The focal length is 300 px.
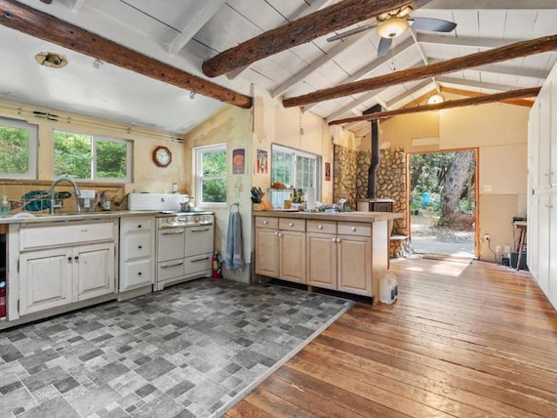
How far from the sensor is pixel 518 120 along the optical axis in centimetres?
522

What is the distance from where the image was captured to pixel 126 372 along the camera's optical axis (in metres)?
1.91

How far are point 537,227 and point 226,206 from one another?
3.77 m

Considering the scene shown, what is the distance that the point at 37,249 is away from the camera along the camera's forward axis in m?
2.65

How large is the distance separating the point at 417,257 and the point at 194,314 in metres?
4.57

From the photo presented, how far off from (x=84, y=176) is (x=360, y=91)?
3.65 metres

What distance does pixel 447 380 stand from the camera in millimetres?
1817

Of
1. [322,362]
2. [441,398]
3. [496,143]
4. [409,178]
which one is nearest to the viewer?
[441,398]

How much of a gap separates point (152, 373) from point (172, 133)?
3.46 meters

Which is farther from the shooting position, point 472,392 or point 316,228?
point 316,228

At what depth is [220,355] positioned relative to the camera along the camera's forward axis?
2.11 m

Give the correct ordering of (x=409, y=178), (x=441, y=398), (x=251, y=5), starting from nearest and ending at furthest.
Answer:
1. (x=441, y=398)
2. (x=251, y=5)
3. (x=409, y=178)

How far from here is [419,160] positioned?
1067 centimetres

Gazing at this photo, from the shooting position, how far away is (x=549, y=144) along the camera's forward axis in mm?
2877

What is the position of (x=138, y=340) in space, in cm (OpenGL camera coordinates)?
(-109, -102, -235)

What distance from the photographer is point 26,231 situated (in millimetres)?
2593

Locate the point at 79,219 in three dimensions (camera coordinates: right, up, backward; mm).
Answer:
(-1910, -99, -2904)

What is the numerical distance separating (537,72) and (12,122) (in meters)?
6.23

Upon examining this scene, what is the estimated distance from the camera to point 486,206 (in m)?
5.51

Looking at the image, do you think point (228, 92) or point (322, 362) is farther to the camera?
point (228, 92)

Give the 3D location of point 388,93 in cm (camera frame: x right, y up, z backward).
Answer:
(214, 224, -579)

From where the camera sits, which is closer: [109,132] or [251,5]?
[251,5]

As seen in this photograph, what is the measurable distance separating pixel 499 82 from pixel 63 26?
579cm
